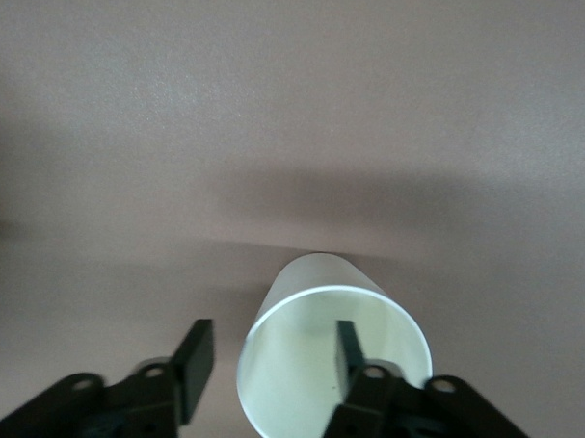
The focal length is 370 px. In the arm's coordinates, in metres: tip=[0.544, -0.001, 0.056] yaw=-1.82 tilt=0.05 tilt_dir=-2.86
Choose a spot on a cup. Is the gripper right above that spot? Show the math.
Cup: pixel (286, 375)
Where the gripper would land: (277, 300)
Gap right in the picture ≈ 0.005 m
Gap up in the picture ≈ -0.025 m
Picture right, in the arm's axes = (cos(yaw), sin(yaw)) = (cos(-1.82), sin(-1.82)) = (-0.247, -0.969)
Picture up, in the arm's axes = (-sin(yaw), cos(yaw)) = (0.969, -0.247)
Move = gap right * picture right + gap up * picture up = 0.005 * (-0.247, -0.969) + (-0.025) * (0.969, -0.247) = (-0.025, 0.001) m
Target = tip + move = (0.544, -0.001) + (-0.025, 0.001) = (0.519, 0.000) m
Length of the move = sqrt((-0.025)^2 + 0.001^2) = 0.025 m
Lined up (within 0.02 m)? 0.025 >= 0.02, so no
